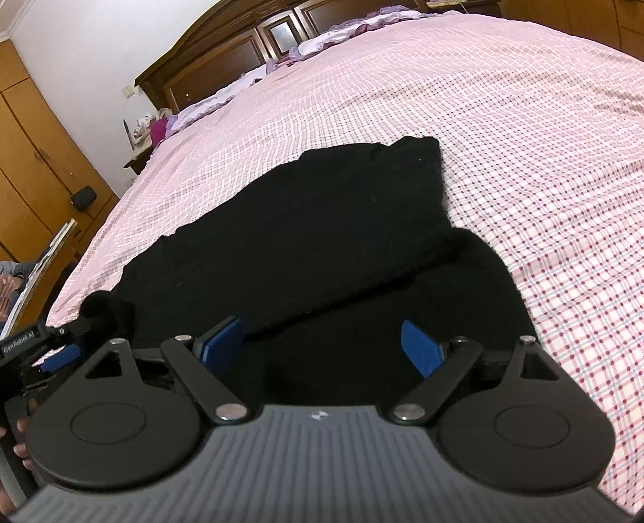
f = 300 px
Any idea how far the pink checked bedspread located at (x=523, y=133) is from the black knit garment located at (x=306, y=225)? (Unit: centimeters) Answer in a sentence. The distance from the pink checked bedspread located at (x=523, y=133) to the black knit garment located at (x=306, y=225) is 22.0 centimeters.
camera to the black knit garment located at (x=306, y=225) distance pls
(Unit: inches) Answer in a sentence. From the lens, the black knit garment located at (x=306, y=225) is about 9.9 inches away.
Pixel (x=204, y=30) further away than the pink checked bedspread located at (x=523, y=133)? Yes.
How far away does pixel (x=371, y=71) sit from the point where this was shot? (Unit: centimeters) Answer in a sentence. Measured from the camera, pixel (x=371, y=71) is 57.0 centimeters away.
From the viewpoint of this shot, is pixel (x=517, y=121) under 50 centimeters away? Yes.
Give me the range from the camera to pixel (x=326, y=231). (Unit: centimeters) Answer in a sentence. The distance between the lens and pixel (x=326, y=231) is 23.5 centimeters.
